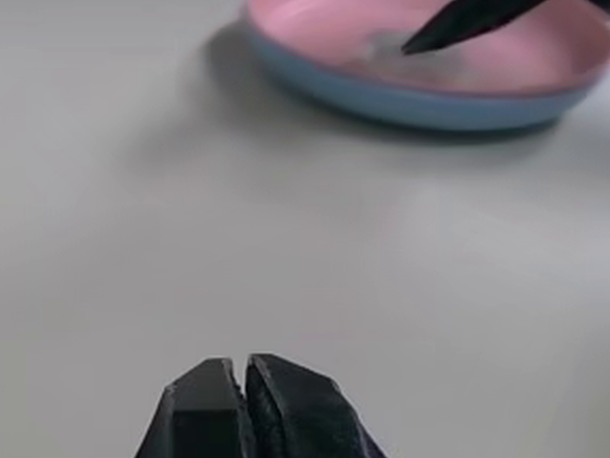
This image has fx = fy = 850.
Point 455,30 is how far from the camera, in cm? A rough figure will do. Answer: I'd estimate 44 cm.
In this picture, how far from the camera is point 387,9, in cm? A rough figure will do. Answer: Roughly 53 cm from the viewpoint.
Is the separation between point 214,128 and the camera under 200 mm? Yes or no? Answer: No
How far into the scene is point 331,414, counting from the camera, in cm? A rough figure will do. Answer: Point 331,414 sits about 8 cm away.
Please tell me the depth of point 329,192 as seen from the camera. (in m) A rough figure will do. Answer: 0.36 m or so.
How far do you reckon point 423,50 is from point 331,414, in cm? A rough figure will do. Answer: My estimate is 40 cm.
